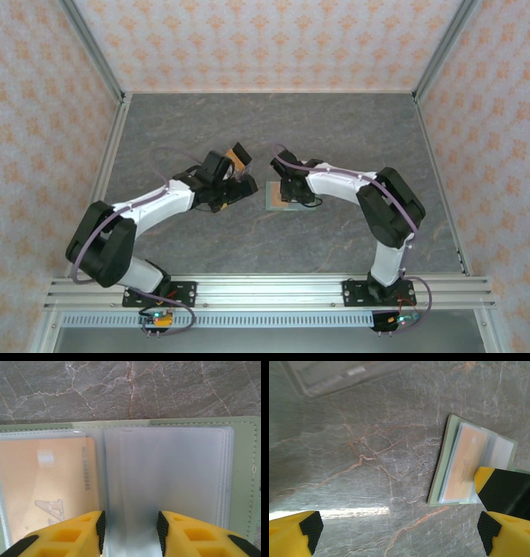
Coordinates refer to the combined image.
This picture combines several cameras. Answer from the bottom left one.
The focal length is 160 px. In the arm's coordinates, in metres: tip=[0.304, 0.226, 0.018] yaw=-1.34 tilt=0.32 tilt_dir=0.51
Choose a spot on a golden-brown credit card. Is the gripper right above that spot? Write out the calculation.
Golden-brown credit card: pixel (49, 483)
Going straight down, the gripper lands at: (133, 517)
Error right in the picture ≈ -0.048 m
Error up in the picture ≈ 0.020 m
Picture right, in the arm's axes = (cos(yaw), sin(yaw)) = (cos(-1.34), sin(-1.34)) = (0.229, -0.973)
Picture up, in the arm's axes = (-sin(yaw), cos(yaw)) = (0.973, 0.229)
Move = error right · picture right + error up · picture up = -0.048 · (0.229, -0.973) + 0.020 · (0.973, 0.229) = (0.008, 0.051) m
Goal = tip + move = (0.304, 0.226) + (0.008, 0.051) = (0.312, 0.277) m
Length of the move = √(0.008² + 0.051²) = 0.052 m
Lined up (within 0.02 m)? 0.052 ≥ 0.02, so no
